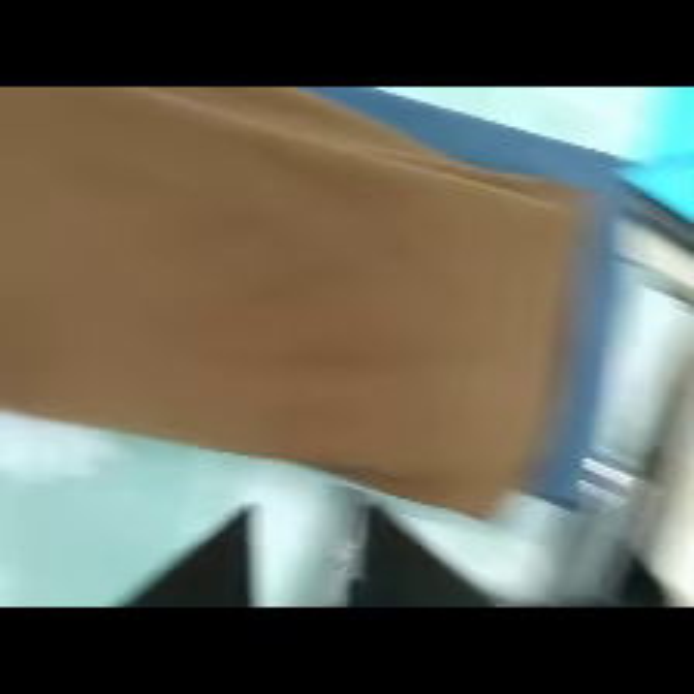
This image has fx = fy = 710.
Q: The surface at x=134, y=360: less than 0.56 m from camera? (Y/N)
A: Y
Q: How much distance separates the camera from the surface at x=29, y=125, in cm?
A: Its depth is about 35.4 cm.
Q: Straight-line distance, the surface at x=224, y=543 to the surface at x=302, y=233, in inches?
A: Best guess: 9.3 in.
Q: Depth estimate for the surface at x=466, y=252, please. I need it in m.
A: Its depth is about 0.378 m.
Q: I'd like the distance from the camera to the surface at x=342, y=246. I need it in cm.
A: Estimated at 37.2 cm.
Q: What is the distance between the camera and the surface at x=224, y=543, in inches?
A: Approximately 6.5 in.
